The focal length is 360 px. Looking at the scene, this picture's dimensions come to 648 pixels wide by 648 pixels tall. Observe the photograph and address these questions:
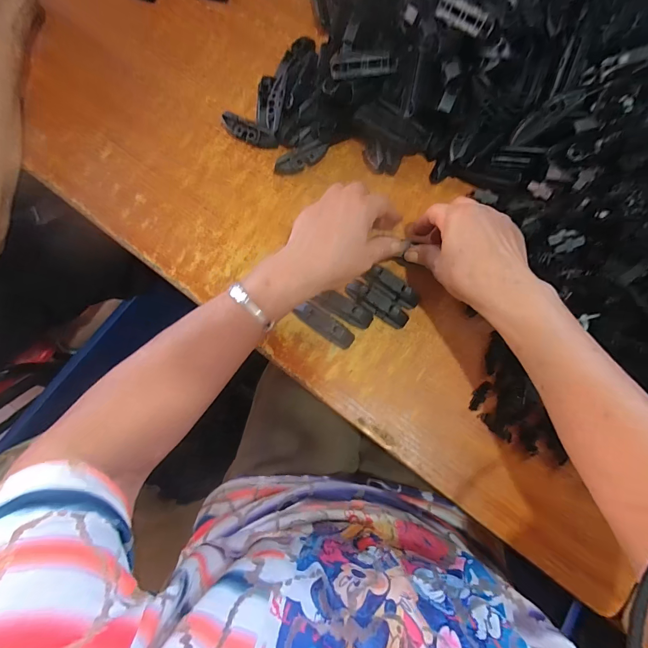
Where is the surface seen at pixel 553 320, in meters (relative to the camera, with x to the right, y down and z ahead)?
(0.167, -0.003, 0.262)

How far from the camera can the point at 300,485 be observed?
0.408 metres

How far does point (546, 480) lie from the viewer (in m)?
0.353

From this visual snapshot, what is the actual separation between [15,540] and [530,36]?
0.571 meters

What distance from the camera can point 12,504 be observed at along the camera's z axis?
0.203 metres

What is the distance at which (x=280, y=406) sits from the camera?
0.453 m

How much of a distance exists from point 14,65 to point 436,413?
0.619 meters

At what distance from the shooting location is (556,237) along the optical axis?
0.361m

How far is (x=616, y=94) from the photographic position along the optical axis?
0.349m

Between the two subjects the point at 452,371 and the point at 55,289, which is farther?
the point at 55,289

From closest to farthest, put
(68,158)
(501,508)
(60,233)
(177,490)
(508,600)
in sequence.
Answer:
1. (508,600)
2. (501,508)
3. (68,158)
4. (60,233)
5. (177,490)

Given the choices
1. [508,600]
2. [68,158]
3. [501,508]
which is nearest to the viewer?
[508,600]

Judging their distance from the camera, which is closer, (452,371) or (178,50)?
(452,371)

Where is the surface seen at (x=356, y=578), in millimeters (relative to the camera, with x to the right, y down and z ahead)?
(23, 182, 257)

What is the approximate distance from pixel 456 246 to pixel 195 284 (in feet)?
0.882

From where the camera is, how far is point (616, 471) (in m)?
0.240

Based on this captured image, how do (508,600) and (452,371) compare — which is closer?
(508,600)

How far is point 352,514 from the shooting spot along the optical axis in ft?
1.182

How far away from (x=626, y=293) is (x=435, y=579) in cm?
28.9

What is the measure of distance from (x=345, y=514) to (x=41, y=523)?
25.4 centimetres

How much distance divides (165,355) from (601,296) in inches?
14.96

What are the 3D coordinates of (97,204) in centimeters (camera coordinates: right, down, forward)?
(-26.0, -13.7, 41.3)

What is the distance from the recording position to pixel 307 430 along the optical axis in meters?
0.465
